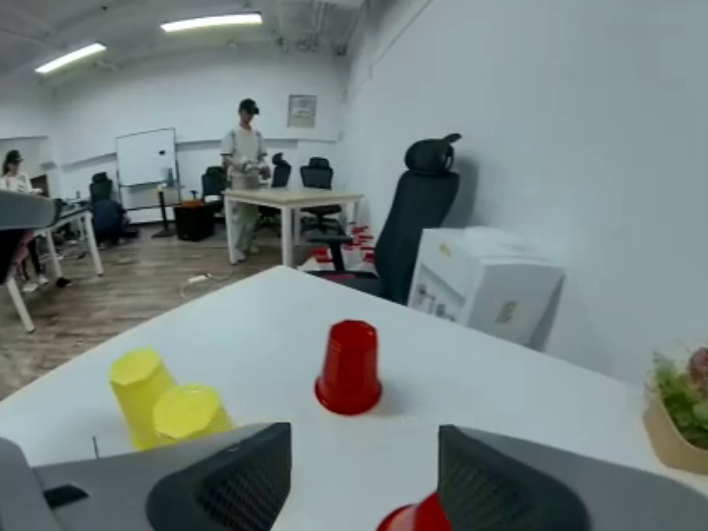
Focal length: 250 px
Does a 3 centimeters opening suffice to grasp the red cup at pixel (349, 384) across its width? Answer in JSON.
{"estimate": false}

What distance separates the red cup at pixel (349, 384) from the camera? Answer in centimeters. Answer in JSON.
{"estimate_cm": 22.8}

